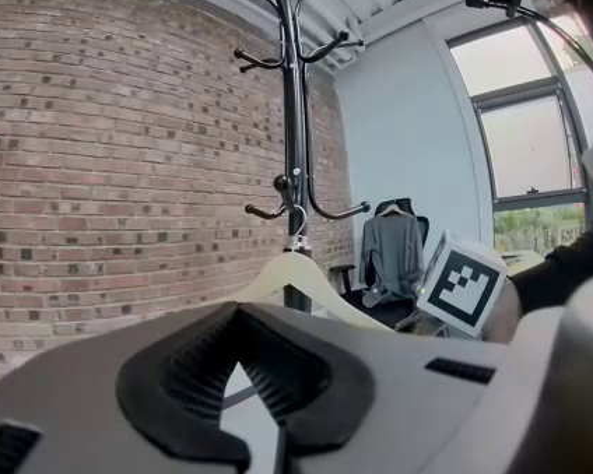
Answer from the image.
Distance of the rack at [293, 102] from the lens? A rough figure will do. 37 cm
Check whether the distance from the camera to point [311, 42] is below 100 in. yes
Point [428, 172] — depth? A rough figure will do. 162 cm
